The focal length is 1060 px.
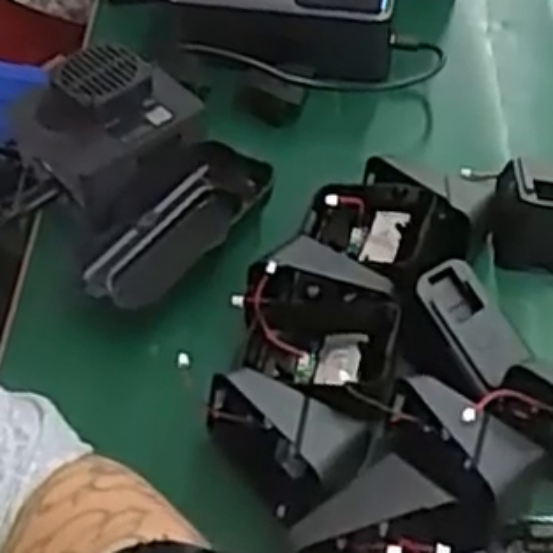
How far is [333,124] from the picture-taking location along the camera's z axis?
59.2cm

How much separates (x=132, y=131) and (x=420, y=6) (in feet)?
0.819

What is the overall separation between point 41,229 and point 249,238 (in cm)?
10.6

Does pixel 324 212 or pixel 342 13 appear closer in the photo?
pixel 324 212

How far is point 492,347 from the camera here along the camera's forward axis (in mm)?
469

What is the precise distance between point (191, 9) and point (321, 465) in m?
0.312

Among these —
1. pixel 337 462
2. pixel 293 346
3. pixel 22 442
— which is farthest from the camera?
pixel 293 346

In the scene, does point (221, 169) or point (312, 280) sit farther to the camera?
point (221, 169)

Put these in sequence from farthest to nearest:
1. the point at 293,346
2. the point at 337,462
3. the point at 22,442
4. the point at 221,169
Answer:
the point at 221,169 → the point at 293,346 → the point at 337,462 → the point at 22,442

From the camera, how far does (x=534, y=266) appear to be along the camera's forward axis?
1.749 ft

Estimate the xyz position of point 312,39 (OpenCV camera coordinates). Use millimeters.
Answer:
(21, -137, 606)

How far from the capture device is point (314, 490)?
0.419m

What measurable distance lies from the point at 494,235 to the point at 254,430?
0.532 ft

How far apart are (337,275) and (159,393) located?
102mm

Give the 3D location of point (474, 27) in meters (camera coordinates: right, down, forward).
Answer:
(0.126, -0.158, 0.655)

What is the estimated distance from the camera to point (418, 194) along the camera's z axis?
509mm

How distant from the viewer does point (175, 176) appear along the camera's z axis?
552mm

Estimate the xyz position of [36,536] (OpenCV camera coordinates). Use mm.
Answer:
(-69, 74, 324)

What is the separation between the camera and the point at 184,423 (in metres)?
0.506

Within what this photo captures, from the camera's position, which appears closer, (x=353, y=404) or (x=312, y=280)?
(x=353, y=404)

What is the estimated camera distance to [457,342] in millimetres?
467

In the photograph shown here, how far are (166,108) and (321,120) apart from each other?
92 millimetres

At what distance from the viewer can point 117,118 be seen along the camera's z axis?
21.32 inches
